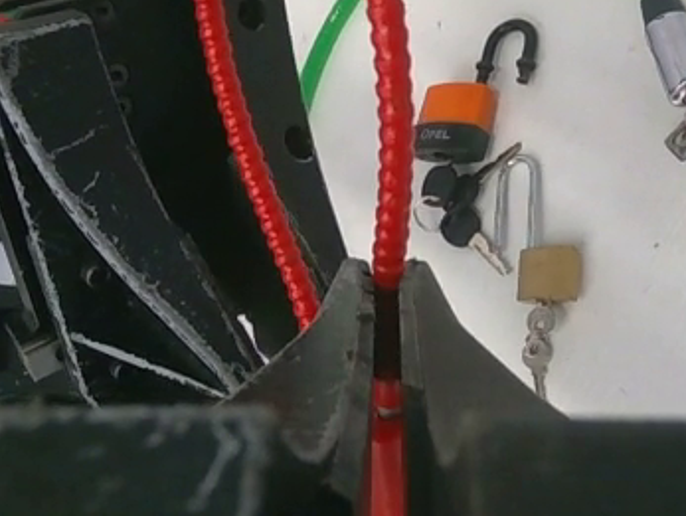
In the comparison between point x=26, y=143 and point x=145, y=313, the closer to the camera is point x=26, y=143.
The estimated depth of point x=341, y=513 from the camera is 5 cm.
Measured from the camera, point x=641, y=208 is 34 cm away.
